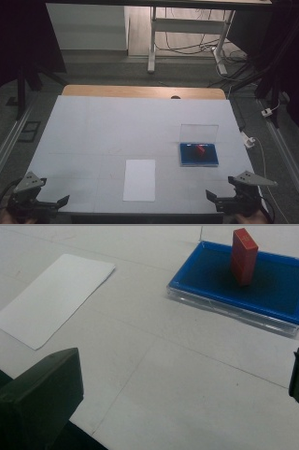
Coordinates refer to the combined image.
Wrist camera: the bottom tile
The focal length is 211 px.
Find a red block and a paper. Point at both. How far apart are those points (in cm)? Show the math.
Red block: at (244, 255), depth: about 18.6 cm
Paper: at (52, 298), depth: about 27.4 cm
Offset across the image: about 21.9 cm
Depth offset = 27.4 - 18.6 = 8.8 cm
Total distance = sqrt(offset across the image^2 + depth offset^2) = sqrt(21.9^2 + 8.8^2) = 23.6 cm
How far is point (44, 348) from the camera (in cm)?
23.2
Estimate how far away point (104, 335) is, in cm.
22.8
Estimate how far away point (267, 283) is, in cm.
21.1
